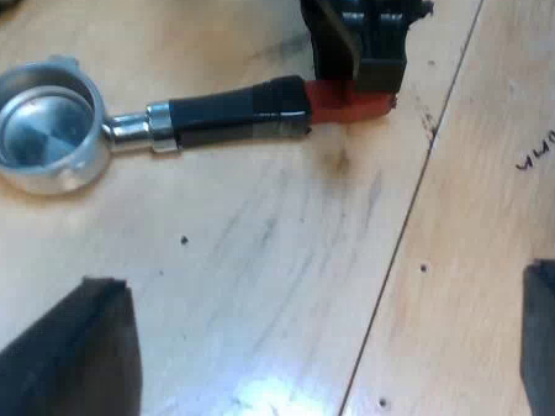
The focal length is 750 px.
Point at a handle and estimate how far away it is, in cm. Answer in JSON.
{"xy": [270, 109], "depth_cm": 38.3}
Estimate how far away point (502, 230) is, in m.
0.391
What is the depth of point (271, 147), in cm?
40.0
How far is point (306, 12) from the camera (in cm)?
37.5
